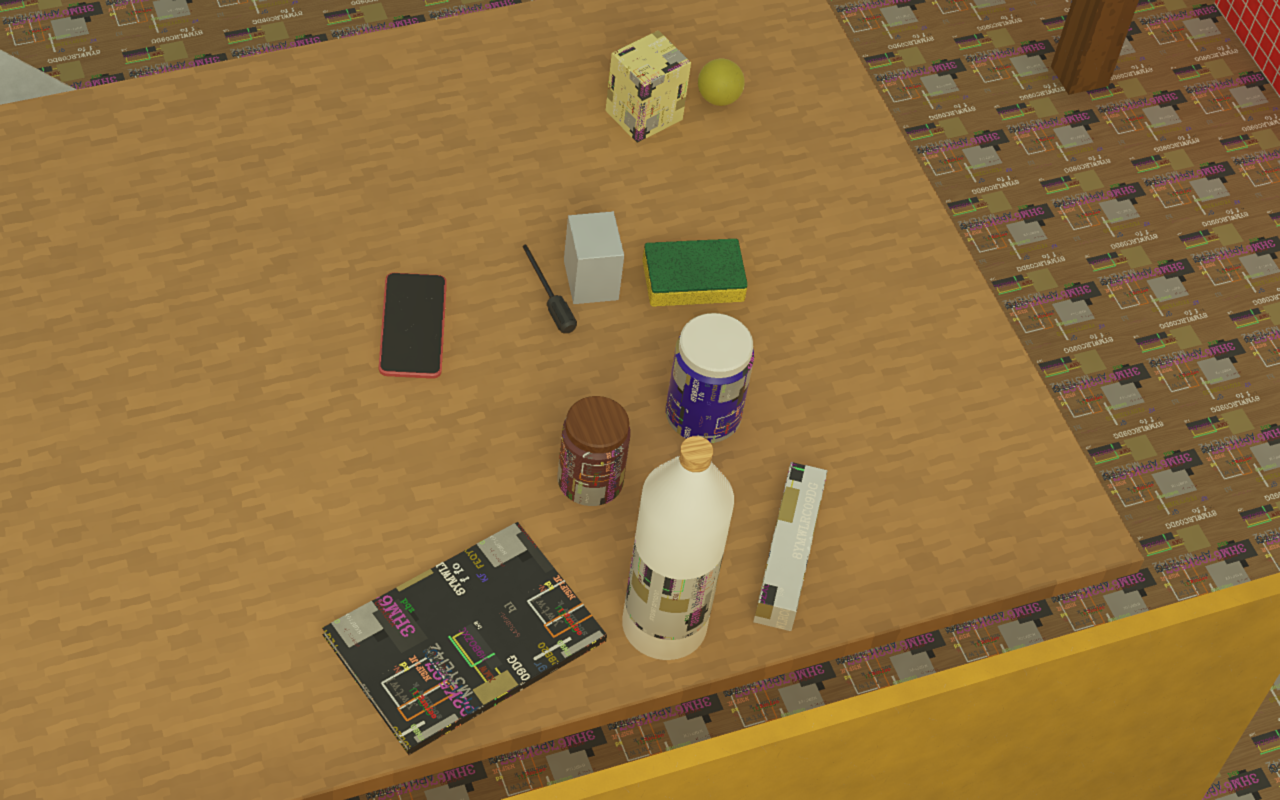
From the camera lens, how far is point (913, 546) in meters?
2.495

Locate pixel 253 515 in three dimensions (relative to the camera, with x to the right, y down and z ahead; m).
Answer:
(-0.404, 0.121, 2.446)

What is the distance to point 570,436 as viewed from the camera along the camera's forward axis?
7.911 feet

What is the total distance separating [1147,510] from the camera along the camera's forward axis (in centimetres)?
368.2

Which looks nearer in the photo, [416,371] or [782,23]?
[416,371]

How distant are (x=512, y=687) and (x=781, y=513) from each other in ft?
1.129

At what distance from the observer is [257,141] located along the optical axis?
275.3cm

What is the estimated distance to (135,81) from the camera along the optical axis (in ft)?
9.161

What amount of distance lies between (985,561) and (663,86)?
68.9 centimetres

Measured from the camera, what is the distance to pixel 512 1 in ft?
13.869

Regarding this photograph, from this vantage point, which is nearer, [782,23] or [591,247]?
[591,247]

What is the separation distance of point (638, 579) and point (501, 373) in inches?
14.97

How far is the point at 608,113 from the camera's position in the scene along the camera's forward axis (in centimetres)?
282.8

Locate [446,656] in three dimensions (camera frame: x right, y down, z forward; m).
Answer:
(-0.194, 0.257, 2.351)

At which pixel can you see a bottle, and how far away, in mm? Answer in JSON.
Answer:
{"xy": [677, 553], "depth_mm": 2226}

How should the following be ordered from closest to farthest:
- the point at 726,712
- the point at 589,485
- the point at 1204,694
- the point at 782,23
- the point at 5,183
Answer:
the point at 1204,694
the point at 589,485
the point at 5,183
the point at 782,23
the point at 726,712

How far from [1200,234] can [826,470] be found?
5.781ft

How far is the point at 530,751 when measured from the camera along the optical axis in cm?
333.8
